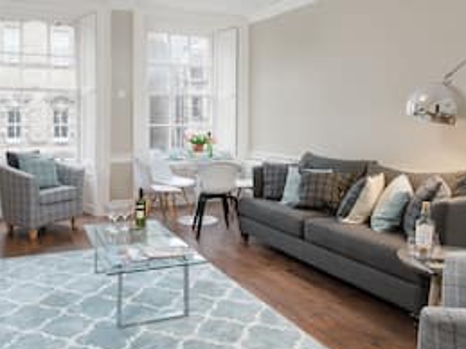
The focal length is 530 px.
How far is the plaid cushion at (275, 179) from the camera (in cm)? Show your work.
Edges: (276, 162), (276, 200)
Physical span ≈ 35.4 cm
Span in pixels = 200 - 162 = 38 px
Distance = focal length × physical span / span in pixels = 530 × 35.4 / 38 = 493.7 cm
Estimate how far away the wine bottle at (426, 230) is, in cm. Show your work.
Edges: (425, 201), (425, 259)
Physical span ≈ 28.1 cm
Span in pixels = 259 - 201 = 58 px
Distance = focal length × physical span / span in pixels = 530 × 28.1 / 58 = 256.8 cm
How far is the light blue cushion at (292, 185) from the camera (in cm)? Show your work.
Edges: (297, 165), (289, 205)
Physical span ≈ 35.5 cm
Span in pixels = √((297 - 289)² + (205 - 165)²) = 41 px
Distance = focal length × physical span / span in pixels = 530 × 35.5 / 41 = 458.9 cm
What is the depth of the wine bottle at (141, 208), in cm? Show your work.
Edges: (140, 188), (140, 228)
Physical span ≈ 27.0 cm
Span in pixels = 228 - 188 = 40 px
Distance = focal length × physical span / span in pixels = 530 × 27.0 / 40 = 357.8 cm
